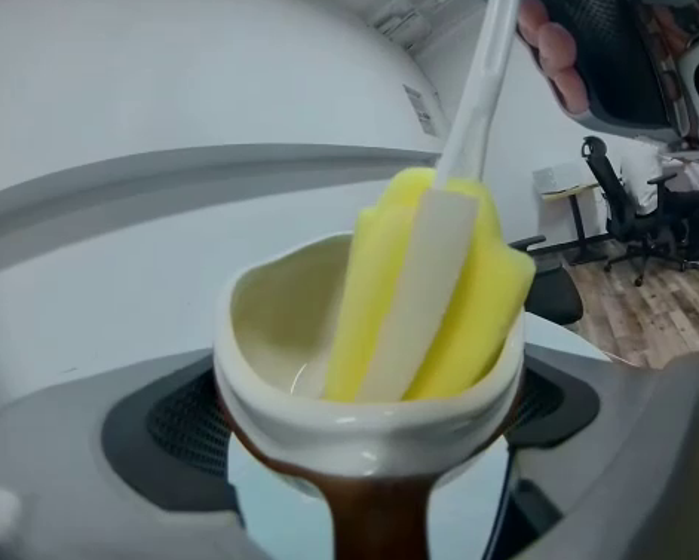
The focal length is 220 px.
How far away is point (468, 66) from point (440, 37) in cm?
59.7

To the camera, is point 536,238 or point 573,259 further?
point 573,259

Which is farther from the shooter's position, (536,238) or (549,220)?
(549,220)

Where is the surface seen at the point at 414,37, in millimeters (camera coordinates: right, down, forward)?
(794, -3043, 1746)

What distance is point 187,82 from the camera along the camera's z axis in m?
0.52

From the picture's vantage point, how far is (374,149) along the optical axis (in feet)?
4.12

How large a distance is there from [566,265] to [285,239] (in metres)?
2.67

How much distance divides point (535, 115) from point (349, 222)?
8.237ft

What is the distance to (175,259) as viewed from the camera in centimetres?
66.4

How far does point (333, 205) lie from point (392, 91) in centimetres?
133.8

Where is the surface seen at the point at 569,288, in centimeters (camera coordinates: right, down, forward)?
(117.7, 10.6, 90.8)

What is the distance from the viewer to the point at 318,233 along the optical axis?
1.07 metres

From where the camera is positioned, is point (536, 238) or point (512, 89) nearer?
point (536, 238)

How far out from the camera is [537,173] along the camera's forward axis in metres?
1.69

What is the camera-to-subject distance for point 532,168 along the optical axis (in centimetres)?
185.2

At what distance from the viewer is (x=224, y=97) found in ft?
2.04

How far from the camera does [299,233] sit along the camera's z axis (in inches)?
39.50
